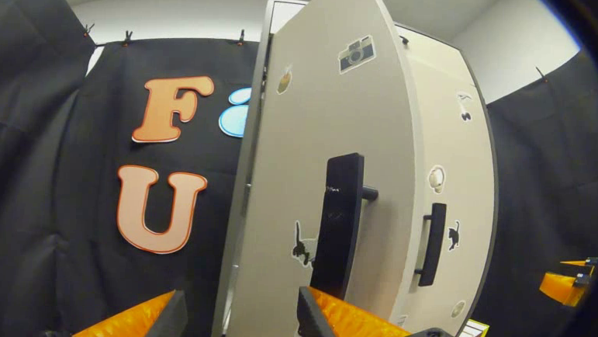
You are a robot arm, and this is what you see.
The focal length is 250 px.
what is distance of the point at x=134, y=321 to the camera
Approximately 0.079 metres.
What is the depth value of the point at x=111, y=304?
Approximately 0.633 metres.
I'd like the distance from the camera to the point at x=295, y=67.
Approximately 0.326 metres.
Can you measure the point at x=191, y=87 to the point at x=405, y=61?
Approximately 0.882 metres.
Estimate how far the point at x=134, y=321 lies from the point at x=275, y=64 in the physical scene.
Approximately 0.423 metres.
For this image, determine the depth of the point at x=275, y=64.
Approximately 0.387 metres.
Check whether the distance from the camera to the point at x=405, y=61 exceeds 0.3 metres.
No.
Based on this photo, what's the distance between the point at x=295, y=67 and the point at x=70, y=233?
Approximately 0.939 metres.
